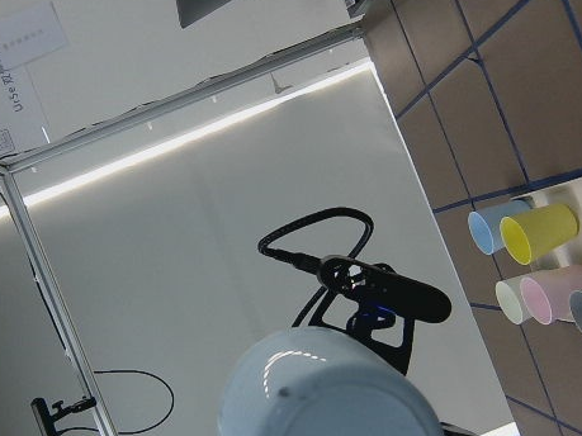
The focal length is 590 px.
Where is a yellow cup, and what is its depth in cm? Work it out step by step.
Location: (533, 232)
Edges: (530, 210), (549, 250)
Size in pixels = √((549 - 530)² + (250 - 210)²) = 44 px
Actual size ≈ 6.4 cm
Distance = focal length · actual size / size in pixels = 590 · 6.4 / 44 = 85.8 cm
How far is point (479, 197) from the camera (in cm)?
113.5
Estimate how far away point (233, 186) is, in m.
2.492
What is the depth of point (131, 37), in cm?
267.3
